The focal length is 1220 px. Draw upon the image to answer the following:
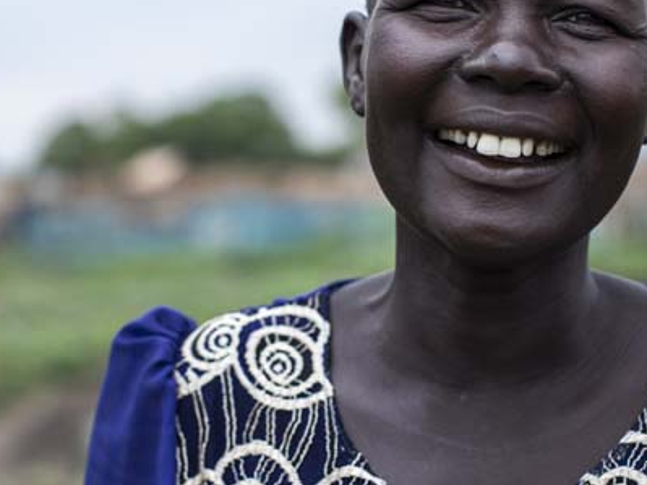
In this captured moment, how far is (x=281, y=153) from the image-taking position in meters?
37.8

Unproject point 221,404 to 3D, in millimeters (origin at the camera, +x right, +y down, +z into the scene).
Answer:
(-114, 182, 1372)

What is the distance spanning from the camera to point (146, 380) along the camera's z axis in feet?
4.62

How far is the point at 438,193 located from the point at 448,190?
1 centimetres

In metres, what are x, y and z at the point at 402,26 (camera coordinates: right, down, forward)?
(0.08, -0.21, 1.21)

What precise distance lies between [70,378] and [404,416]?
963 centimetres

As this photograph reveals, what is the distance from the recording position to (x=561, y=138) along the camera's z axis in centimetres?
117

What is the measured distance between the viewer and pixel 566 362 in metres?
1.32

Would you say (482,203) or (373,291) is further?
(373,291)

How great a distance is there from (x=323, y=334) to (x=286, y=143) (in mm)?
37064

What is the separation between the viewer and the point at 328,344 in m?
1.42

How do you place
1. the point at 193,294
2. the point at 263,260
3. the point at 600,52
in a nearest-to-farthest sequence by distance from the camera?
1. the point at 600,52
2. the point at 193,294
3. the point at 263,260

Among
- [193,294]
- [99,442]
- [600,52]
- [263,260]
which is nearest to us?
[600,52]

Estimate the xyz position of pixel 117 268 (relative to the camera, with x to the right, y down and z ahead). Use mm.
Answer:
(-3627, 458, 21608)

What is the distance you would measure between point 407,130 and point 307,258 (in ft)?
63.5

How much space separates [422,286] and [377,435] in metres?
0.17

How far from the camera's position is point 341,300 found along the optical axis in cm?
149

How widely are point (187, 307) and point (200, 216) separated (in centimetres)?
1115

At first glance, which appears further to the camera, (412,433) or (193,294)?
(193,294)

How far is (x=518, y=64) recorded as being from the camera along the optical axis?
115 cm

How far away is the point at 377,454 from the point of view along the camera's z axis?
130cm

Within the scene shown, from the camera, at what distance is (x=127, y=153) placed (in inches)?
1540

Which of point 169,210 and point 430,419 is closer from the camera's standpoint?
point 430,419
